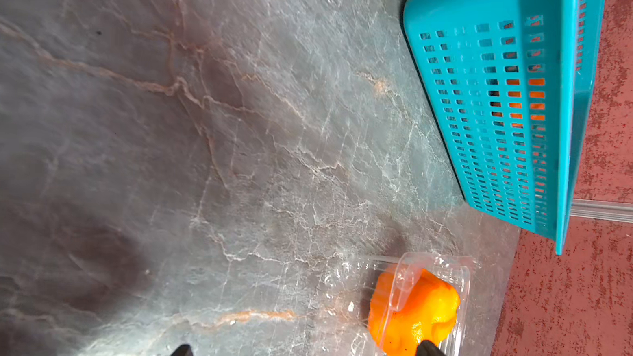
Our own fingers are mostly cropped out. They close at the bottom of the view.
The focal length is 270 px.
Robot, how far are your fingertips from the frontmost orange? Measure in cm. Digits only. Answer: 15.4
